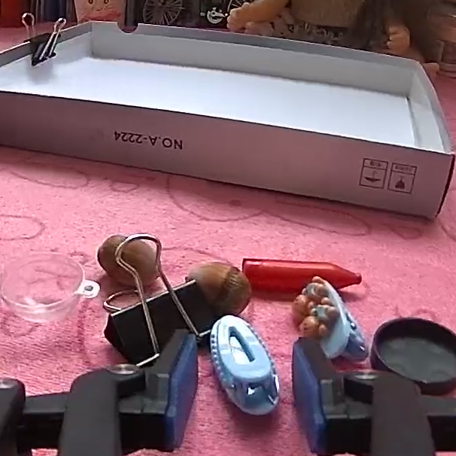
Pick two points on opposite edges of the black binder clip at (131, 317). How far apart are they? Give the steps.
Physical size ≈ 2.8 cm
Edges: (107, 339), (170, 284)
Size in the image = √((170 − 107)² + (339 − 284)²) = 84 px
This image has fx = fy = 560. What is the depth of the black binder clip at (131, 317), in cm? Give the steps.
Distance from the camera = focal length × physical size ÷ size in the image = 560 × 2.8 ÷ 84 = 18.7 cm
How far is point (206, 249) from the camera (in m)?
0.235
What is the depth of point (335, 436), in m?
0.092
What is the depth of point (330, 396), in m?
0.097
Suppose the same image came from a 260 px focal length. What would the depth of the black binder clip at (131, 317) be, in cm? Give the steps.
Distance from the camera = focal length × physical size ÷ size in the image = 260 × 2.8 ÷ 84 = 8.7 cm
